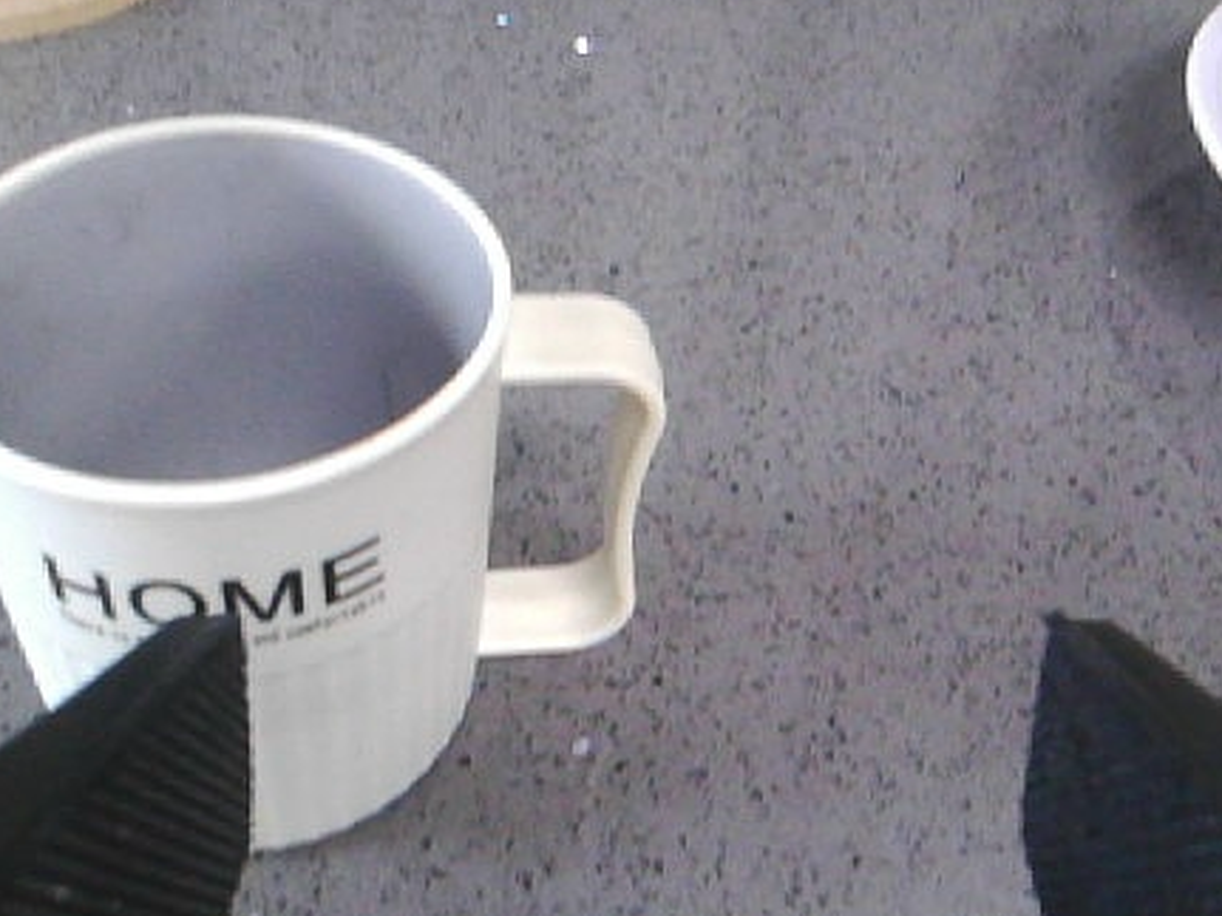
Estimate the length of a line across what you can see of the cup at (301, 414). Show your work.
Real span ≈ 11.7 cm
Edge pixels: (174, 119), (444, 744)
Span in pixels = √((444 - 174)² + (744 - 119)²) = 681 px
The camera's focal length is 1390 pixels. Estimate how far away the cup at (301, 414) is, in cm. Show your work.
Depth = focal length · real span / span in pixels = 1390 · 11.7 / 681 = 23.9 cm
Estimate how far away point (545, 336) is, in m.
0.21
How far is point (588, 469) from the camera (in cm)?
31.1
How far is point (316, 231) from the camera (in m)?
0.24
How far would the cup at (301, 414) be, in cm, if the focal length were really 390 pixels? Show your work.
Depth = focal length · real span / span in pixels = 390 · 11.7 / 681 = 6.7 cm
